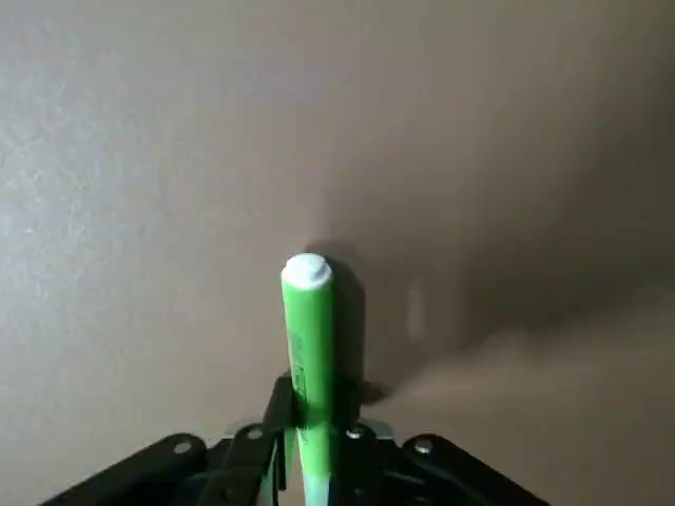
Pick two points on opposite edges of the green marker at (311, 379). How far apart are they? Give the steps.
Physical size ≈ 1.3 cm
Opposite edges: (292, 379), (332, 379)
Apparent size = 332 - 292 = 40 px
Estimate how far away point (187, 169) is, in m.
0.114
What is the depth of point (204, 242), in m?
0.125
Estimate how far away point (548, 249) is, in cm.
12.7
